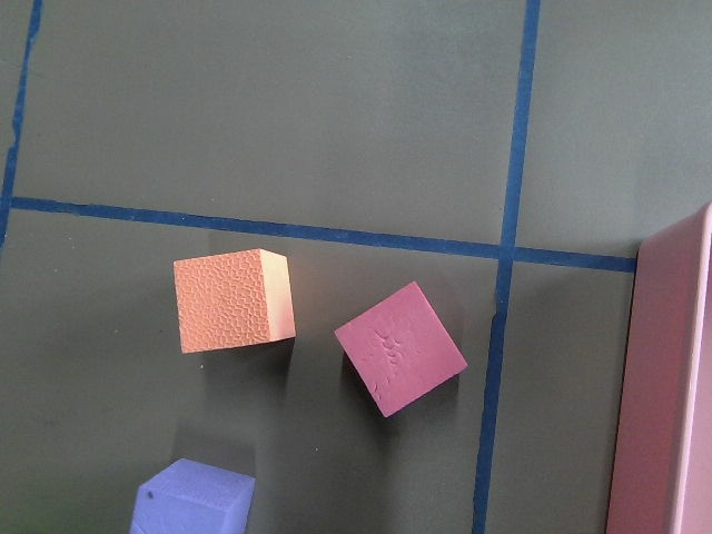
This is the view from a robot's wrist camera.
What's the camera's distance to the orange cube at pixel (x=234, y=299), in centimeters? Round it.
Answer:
33cm
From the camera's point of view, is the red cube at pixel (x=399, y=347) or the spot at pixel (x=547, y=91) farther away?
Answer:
the spot at pixel (x=547, y=91)
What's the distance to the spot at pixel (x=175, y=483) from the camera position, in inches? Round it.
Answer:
14in
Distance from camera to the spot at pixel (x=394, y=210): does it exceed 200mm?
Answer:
yes
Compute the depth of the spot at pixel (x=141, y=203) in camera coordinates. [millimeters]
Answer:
404mm
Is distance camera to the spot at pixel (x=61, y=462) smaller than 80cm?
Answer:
yes
